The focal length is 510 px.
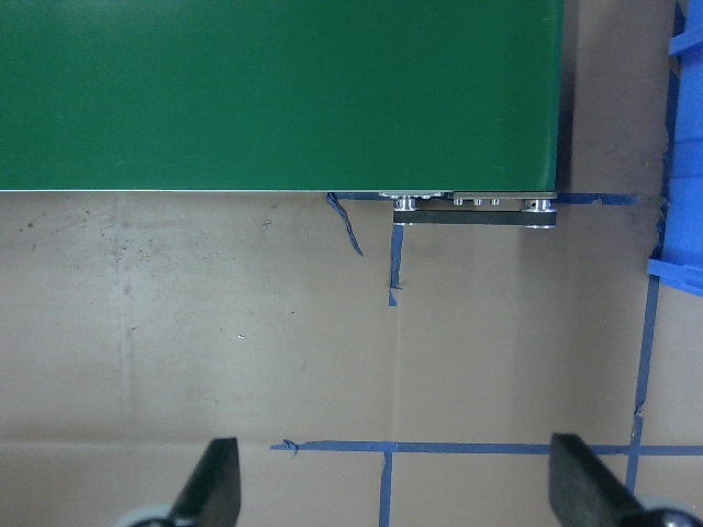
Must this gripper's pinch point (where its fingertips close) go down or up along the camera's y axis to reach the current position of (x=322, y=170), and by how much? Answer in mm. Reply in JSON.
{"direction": "up", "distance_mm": 127}

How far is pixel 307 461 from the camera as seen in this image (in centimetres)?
49.0

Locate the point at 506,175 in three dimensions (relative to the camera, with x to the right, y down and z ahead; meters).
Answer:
(0.115, -0.067, 0.384)

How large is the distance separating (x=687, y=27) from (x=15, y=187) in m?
0.56

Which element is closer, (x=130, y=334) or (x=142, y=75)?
(x=142, y=75)

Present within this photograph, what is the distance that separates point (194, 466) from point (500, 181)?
15.01 inches

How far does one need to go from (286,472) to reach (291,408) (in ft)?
0.21

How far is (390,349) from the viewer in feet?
1.56

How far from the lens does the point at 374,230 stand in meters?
0.46

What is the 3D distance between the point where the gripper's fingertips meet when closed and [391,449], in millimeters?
350

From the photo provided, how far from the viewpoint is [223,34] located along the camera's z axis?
1.219ft

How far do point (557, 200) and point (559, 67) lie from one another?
12.2cm

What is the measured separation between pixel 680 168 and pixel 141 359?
51.0cm

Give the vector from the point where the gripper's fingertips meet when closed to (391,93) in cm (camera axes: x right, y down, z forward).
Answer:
(1.6, -18.3, 21.8)

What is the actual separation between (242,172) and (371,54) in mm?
129

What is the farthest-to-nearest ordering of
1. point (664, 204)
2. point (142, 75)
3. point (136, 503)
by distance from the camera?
point (136, 503)
point (664, 204)
point (142, 75)

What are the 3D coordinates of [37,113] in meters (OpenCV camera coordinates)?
(-0.235, -0.112, 0.378)

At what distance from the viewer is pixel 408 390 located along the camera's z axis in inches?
18.92

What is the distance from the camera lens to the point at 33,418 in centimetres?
48.2

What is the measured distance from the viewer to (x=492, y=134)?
38.2cm

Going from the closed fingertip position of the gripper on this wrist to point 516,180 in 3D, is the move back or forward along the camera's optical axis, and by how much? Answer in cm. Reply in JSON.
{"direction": "forward", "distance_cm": 22.4}

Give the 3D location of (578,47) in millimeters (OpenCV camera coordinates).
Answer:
(193, -186, 439)

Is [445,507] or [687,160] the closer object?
[687,160]

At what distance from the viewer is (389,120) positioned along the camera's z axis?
0.38 meters

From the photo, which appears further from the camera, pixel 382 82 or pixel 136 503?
pixel 136 503

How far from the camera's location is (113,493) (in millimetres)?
493

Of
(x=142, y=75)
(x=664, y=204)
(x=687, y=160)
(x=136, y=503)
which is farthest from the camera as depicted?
(x=136, y=503)
